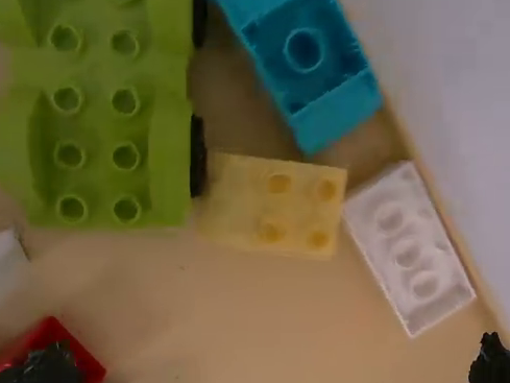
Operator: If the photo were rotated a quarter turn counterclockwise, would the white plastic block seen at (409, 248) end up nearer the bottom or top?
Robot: top
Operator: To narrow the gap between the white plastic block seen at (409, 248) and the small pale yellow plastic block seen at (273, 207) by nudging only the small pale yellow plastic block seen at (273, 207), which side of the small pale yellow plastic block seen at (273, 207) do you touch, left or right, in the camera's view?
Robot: left
